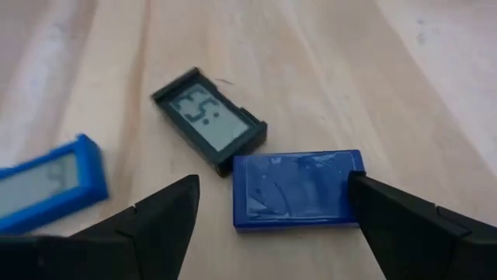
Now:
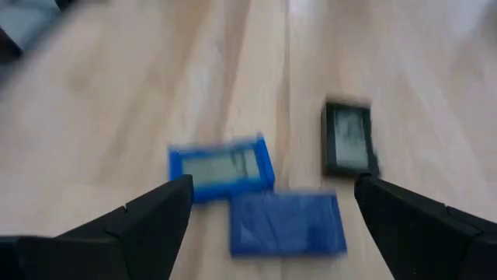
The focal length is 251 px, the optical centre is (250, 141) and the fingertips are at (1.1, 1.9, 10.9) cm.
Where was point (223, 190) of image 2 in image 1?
[31, 214]
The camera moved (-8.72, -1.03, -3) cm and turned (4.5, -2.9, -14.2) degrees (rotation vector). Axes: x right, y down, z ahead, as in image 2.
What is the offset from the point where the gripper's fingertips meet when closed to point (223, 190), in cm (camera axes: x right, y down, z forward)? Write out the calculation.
Match in image 1: (31, 214)
Lens distortion: small
Corrected for the turn = (31, 214) rotated by (-4.5, 2.9, 14.2) degrees = (36, 178)
Disparity in x = 36 - 223 = -187 px
Pixels from centre = 36 - 250 = -214 px
Depth = (focal length * move right - pixels from centre * move ahead) / disparity = (251 * (-8.72) - (-214) * (-3)) / (-187) = (-2188.72 - 642) / (-187) = -2830.72 / (-187) = 15.1 cm
Right of the camera = (x - centre x) * depth / focal length = (223 - 250) * 15.1 / 251 = -1.6 cm
Down from the camera = (y - centre y) * depth / focal length = (190 - 141) * 15.1 / 251 = 2.9 cm
From the fingertips = (right, down, depth) - fingertips = (-1.6, 2.9, 15.1) - (1.1, 1.9, 10.9) = (-2.7, 1.0, 4.2) cm
Would closing now pinch that exact spot? no
